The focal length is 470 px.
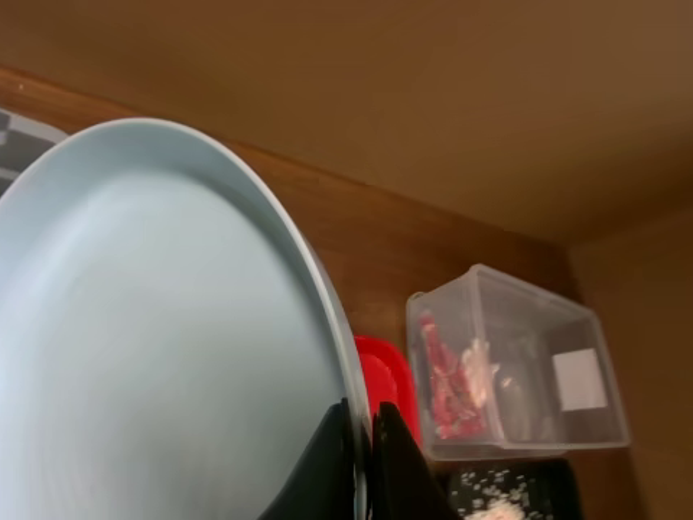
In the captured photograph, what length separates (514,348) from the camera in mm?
668

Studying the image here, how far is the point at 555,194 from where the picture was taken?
67.5 cm

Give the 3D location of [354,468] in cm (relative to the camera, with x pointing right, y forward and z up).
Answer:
(0.1, 8.0, -3.6)

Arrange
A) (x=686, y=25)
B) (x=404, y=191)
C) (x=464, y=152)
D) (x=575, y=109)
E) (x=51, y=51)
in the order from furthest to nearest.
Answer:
(x=404, y=191) → (x=464, y=152) → (x=575, y=109) → (x=686, y=25) → (x=51, y=51)

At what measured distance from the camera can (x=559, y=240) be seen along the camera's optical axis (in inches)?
34.27

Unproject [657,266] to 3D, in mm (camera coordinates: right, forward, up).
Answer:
(553, 802, -12)

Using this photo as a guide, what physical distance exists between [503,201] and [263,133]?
382 mm

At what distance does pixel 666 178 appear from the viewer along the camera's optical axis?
666 mm

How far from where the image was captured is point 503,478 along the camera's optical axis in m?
0.550

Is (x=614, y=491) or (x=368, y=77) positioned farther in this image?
(x=614, y=491)

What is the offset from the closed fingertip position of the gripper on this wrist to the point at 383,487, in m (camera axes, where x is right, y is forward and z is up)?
(0.002, -0.033, 0.004)

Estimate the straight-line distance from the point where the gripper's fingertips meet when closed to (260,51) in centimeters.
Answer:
34.0

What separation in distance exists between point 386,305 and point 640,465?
63.4 cm

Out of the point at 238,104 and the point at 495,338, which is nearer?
the point at 238,104

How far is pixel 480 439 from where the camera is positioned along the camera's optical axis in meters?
0.438

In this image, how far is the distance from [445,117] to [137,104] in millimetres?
287

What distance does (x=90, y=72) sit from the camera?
1.200 feet

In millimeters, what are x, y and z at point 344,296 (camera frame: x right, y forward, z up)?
(-2, 487, -38)

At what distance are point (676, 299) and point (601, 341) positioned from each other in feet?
0.821

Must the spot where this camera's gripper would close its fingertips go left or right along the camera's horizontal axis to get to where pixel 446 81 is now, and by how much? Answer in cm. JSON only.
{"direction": "right", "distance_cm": 8.9}

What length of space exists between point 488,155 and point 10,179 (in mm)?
463

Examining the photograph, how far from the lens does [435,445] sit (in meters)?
0.479

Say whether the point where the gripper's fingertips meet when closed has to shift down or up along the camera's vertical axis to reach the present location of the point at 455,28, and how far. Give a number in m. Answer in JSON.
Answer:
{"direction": "up", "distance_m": 0.217}

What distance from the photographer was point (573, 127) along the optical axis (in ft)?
1.695

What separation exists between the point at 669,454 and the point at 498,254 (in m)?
0.457

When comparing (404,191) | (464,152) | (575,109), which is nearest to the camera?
(575,109)

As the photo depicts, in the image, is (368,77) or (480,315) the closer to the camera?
(368,77)
